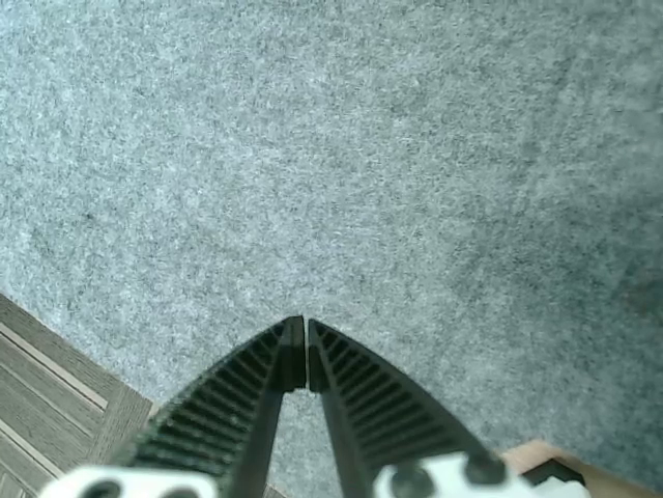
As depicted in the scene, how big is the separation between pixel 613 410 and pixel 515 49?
158 millimetres

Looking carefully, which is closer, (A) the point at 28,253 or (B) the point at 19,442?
(A) the point at 28,253

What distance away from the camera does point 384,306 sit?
22.5 centimetres

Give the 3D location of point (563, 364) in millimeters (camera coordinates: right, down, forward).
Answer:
(98, 48, 196)

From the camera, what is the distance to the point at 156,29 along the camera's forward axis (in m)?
0.27

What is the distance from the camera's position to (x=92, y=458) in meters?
1.14

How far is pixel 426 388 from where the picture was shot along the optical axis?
8.59 inches

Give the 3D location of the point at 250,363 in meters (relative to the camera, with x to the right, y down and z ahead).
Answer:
(-0.019, 0.027, 0.112)

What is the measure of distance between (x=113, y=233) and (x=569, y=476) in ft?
0.88

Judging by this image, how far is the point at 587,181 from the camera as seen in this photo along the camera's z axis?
19.6 cm

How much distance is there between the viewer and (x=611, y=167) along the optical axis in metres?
0.19

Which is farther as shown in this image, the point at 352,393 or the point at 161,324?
the point at 161,324

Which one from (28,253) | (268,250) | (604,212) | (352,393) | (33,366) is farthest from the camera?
(33,366)

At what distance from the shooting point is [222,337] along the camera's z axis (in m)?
0.26

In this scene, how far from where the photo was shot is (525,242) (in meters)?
0.20

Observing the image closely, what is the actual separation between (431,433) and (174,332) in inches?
8.24

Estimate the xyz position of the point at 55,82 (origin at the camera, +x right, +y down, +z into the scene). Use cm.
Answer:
(-17.6, -10.8, 30.1)

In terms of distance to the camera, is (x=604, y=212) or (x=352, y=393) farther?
(x=604, y=212)

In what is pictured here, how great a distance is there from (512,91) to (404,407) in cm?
16.5

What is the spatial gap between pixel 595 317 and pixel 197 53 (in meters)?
0.24

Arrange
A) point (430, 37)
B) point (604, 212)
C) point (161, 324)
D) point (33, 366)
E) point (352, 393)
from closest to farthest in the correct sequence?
point (352, 393), point (604, 212), point (430, 37), point (161, 324), point (33, 366)

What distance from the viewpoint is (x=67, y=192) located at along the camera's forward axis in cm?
29.5

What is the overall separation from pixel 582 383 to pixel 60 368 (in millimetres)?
1276
